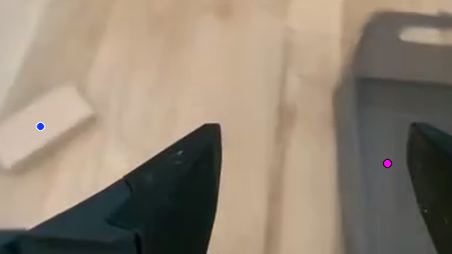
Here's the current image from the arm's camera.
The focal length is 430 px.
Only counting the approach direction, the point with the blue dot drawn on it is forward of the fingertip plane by 14.7 centimeters.
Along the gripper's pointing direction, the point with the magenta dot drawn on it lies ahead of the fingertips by 18.4 centimeters.
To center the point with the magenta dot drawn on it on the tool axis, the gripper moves 7.6 centimeters to the right and 11.7 centimeters down.
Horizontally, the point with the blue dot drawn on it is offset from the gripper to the left.
